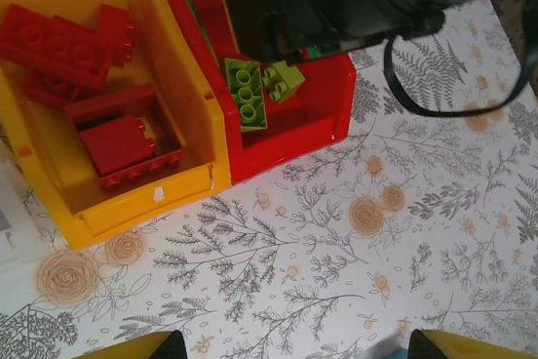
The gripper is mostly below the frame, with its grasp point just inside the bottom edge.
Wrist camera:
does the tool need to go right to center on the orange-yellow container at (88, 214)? no
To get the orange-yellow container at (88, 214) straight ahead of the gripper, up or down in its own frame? down
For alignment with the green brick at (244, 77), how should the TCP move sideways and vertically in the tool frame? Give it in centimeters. left by 4.3, then up by 3.1
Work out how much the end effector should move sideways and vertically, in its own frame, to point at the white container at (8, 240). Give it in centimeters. left by 17.0, then down by 4.3
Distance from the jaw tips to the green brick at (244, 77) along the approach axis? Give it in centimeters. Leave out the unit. 28.0
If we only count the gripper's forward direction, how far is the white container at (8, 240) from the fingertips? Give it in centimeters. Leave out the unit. 12.4
